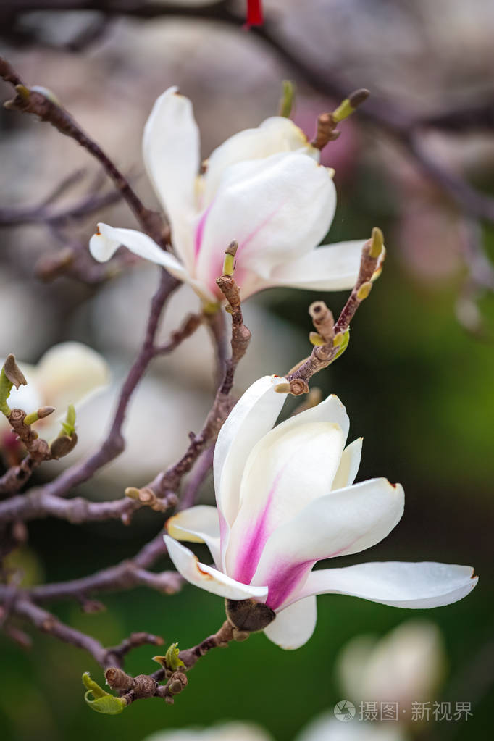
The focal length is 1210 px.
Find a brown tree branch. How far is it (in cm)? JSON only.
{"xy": [341, 324], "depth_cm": 43.2}
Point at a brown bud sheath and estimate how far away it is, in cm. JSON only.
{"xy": [249, 614], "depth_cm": 44.7}
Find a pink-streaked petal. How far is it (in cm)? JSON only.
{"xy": [396, 583], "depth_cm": 45.1}
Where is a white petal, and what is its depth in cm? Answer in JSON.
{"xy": [285, 479], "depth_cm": 43.5}
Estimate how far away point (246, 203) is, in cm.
48.7
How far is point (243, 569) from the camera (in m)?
0.444
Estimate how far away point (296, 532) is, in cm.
42.1
